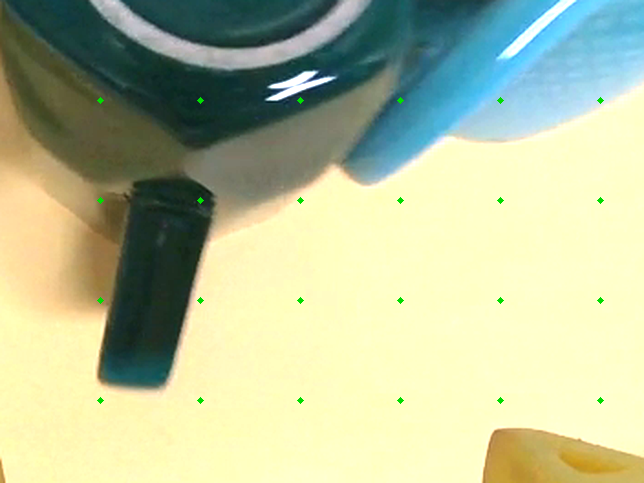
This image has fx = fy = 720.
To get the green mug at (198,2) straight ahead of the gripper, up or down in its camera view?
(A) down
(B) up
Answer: (B) up
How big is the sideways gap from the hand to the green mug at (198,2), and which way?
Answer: 6 mm left
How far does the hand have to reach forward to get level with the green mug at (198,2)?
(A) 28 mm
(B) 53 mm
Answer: (A) 28 mm
